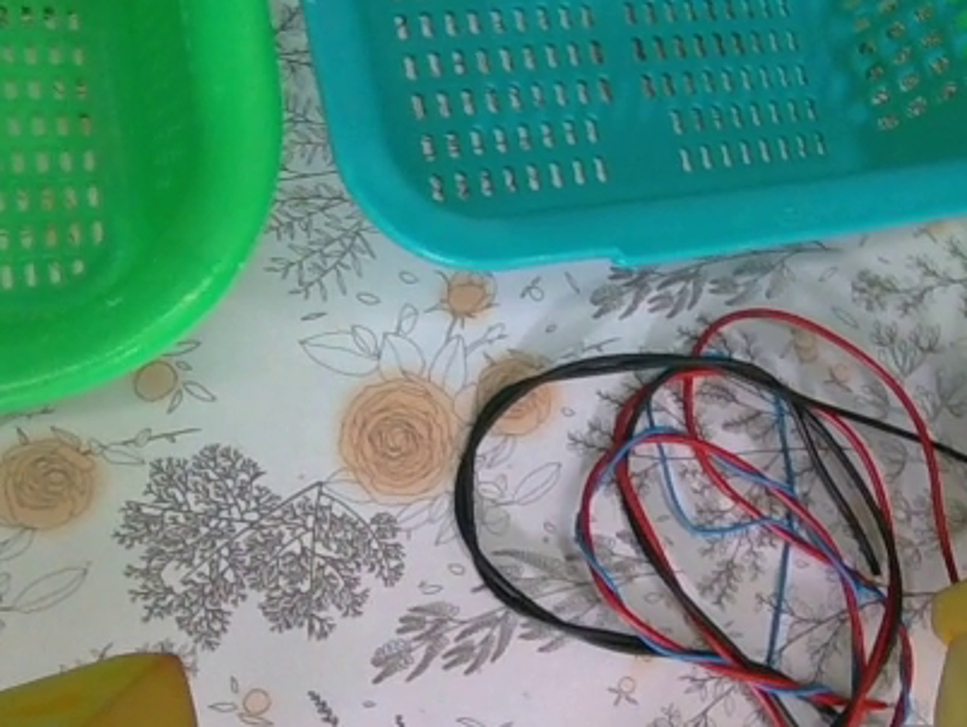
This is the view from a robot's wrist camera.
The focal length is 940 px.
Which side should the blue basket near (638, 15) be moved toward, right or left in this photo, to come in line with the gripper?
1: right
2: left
2
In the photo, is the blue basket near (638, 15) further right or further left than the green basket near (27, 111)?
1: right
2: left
1
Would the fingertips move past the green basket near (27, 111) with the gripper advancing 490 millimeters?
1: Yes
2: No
1
